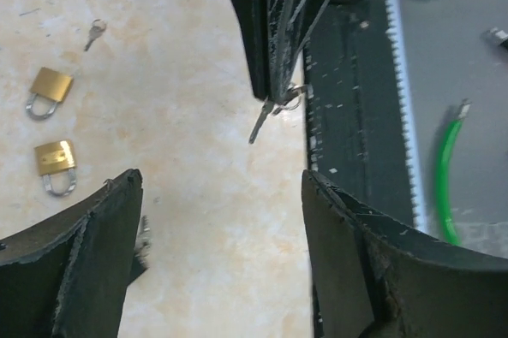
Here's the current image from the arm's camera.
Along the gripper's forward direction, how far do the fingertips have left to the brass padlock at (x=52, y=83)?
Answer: approximately 222 mm
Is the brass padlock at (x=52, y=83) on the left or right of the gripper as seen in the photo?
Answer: left
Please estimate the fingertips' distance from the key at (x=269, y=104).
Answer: approximately 48 mm
